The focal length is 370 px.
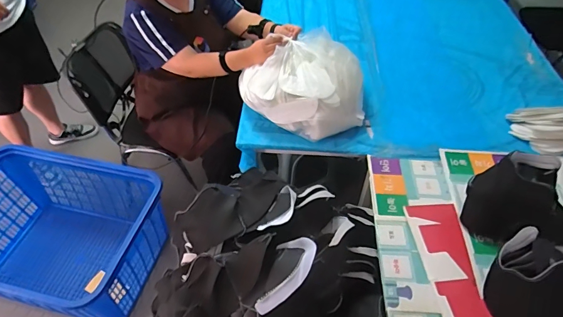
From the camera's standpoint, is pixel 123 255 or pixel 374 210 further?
pixel 123 255

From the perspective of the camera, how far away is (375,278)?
0.939 metres

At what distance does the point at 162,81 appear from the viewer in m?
1.418

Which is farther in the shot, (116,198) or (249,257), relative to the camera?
(116,198)

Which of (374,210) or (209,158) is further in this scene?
(209,158)

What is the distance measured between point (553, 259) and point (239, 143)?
0.845m

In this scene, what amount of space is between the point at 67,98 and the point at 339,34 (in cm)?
138.2

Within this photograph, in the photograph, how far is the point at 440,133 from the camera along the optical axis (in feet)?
3.901

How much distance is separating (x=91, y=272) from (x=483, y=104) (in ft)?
5.867

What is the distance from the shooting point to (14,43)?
1.574 meters

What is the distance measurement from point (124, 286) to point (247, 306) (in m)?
0.898

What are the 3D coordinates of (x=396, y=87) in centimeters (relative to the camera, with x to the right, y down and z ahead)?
(42.8, -26.5, 135.8)

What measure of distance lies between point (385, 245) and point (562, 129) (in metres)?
0.724

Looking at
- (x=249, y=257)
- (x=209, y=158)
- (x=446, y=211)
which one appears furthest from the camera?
(x=209, y=158)

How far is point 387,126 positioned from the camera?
1216 millimetres

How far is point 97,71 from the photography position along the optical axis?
5.203ft

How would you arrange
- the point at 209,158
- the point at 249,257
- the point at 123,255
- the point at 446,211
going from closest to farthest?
the point at 249,257 < the point at 446,211 < the point at 123,255 < the point at 209,158

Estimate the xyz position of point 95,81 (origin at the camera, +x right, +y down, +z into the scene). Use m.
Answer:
(-0.814, -0.336, 1.599)

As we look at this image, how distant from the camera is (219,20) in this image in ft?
4.911

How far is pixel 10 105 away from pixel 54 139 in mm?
485

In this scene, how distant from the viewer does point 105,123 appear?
160.2 centimetres

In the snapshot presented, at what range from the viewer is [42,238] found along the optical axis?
5.706ft

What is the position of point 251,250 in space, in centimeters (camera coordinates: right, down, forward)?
(-6.2, 19.1, 75.4)
